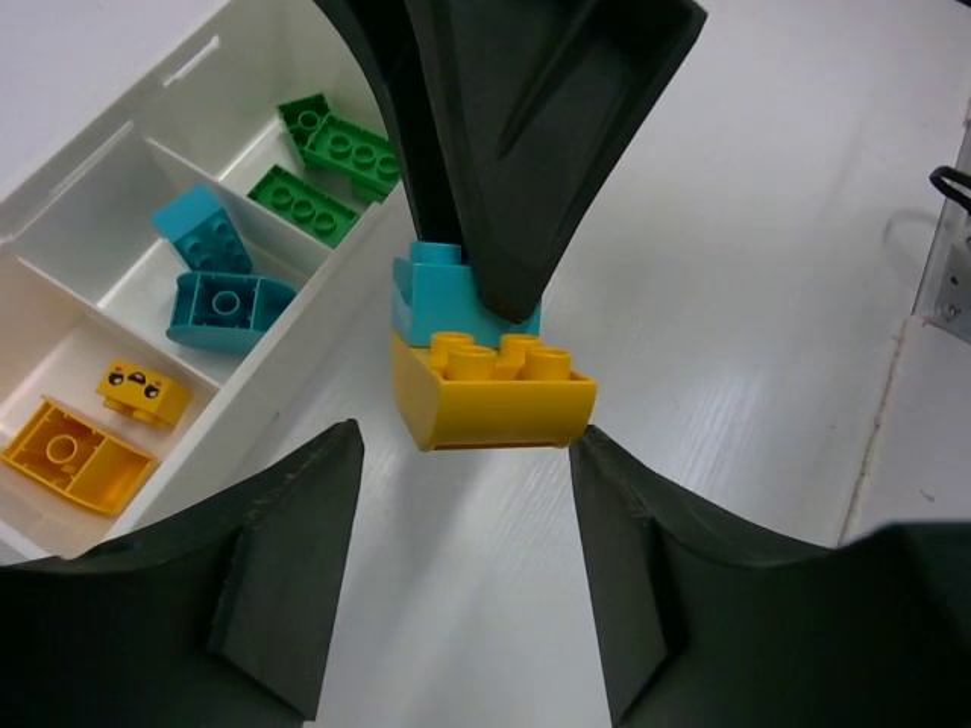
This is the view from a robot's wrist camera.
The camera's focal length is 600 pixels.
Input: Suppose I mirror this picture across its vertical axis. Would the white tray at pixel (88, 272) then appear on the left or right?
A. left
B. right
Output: B
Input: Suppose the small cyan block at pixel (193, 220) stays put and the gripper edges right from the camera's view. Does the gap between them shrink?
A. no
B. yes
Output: A
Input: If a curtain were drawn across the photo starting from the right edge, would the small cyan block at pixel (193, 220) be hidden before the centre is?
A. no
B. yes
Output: A
